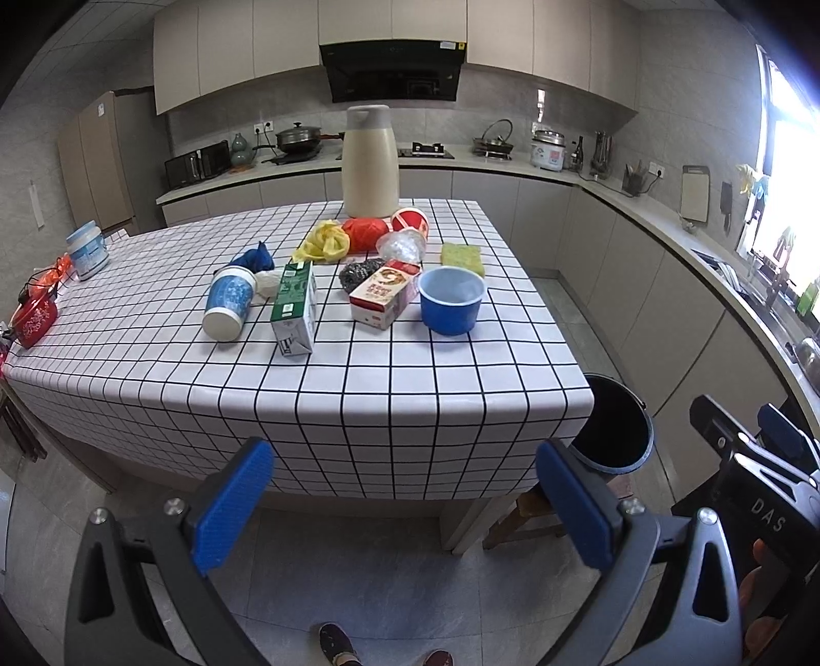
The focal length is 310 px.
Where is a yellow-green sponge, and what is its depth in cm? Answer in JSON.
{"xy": [454, 255], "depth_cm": 46.7}
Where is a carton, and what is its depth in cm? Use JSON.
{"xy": [294, 306], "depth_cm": 31.7}
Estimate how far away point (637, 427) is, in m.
0.500
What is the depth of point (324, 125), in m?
1.819
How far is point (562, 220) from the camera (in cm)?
179.1
